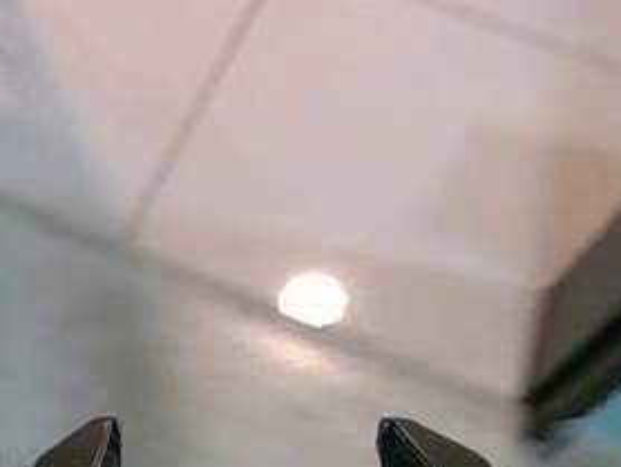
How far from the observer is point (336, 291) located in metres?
0.908

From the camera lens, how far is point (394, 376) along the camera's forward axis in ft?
2.855

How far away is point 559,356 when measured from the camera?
0.832 metres

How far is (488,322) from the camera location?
36.30 inches

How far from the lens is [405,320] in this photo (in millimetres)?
905

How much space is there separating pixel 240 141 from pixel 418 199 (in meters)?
0.198

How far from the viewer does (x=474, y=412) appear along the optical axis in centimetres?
86.7

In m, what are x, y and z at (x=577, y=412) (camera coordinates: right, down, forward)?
(0.222, 0.152, 0.796)

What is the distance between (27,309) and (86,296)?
0.185ft

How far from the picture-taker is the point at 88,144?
3.110 ft

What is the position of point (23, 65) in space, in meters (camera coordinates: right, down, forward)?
(-0.314, -0.183, 0.989)

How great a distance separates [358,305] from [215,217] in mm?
168

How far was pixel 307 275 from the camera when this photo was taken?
91.2 centimetres

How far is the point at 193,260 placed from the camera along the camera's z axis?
2.941ft

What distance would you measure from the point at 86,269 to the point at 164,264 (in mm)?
76

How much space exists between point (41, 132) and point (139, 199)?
0.431ft

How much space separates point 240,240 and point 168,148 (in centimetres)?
13.3

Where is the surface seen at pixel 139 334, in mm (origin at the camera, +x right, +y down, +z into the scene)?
(-160, 94, 842)
